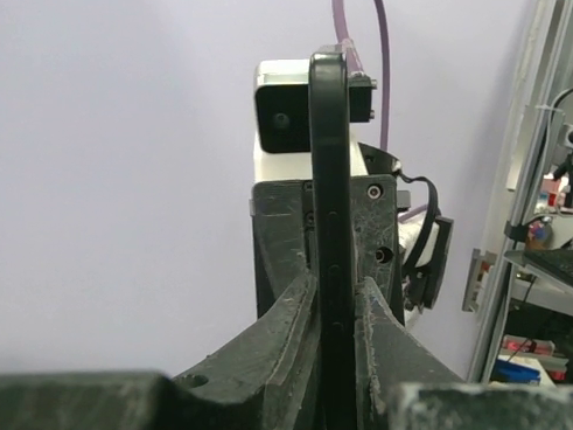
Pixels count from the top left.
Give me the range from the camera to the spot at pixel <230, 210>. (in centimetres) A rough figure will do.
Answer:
86
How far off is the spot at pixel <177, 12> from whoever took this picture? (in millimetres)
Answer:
811
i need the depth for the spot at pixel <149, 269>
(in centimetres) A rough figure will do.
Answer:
88
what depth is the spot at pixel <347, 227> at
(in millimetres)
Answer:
105
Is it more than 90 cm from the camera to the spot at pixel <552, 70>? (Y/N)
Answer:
N
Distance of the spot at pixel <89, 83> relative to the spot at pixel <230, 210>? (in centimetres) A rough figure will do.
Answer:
29
